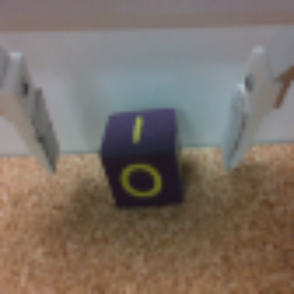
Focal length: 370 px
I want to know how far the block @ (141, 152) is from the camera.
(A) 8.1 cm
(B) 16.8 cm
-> B
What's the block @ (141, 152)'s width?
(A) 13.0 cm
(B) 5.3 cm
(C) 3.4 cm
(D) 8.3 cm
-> C
